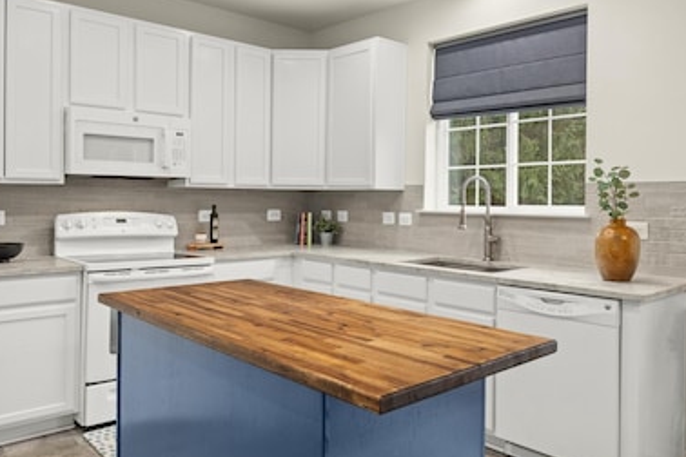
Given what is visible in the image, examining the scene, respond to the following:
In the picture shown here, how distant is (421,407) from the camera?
60.9 inches

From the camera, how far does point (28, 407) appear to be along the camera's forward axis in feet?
10.9

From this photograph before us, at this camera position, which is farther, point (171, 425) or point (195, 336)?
point (171, 425)

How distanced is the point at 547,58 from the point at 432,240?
54.9 inches

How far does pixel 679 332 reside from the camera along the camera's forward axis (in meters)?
2.86

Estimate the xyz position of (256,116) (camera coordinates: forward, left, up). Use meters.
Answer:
(4.54, 0.62, 0.81)

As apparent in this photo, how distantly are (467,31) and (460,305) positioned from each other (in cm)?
183

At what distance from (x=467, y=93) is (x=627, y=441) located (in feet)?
7.54

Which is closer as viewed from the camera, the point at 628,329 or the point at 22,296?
the point at 628,329

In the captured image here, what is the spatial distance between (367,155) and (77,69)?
1878 millimetres

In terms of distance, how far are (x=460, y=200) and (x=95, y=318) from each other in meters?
2.37

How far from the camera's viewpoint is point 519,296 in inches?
116

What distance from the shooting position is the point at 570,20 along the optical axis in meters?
3.45

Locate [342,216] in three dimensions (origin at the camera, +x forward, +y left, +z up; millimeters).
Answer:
(4978, 0, 98)

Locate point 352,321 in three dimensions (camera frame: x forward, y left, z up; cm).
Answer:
(183, -3, -27)

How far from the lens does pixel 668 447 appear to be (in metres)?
2.80

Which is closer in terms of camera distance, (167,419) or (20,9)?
(167,419)

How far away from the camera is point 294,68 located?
4.59 metres

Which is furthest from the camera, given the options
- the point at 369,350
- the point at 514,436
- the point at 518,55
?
the point at 518,55

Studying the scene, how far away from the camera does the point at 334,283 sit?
13.3ft

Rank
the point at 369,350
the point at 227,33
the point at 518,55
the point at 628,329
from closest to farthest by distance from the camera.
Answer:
the point at 369,350, the point at 628,329, the point at 518,55, the point at 227,33

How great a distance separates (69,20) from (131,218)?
1235 mm

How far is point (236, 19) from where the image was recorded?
480cm
